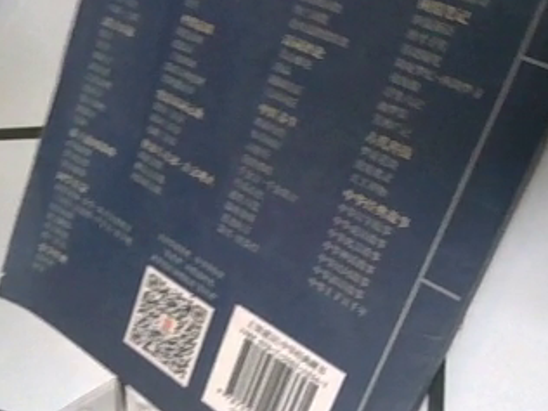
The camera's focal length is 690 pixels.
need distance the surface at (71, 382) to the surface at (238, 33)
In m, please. 0.126 metres
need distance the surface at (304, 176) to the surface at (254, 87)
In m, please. 0.025 metres
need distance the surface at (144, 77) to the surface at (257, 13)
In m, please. 0.038 metres
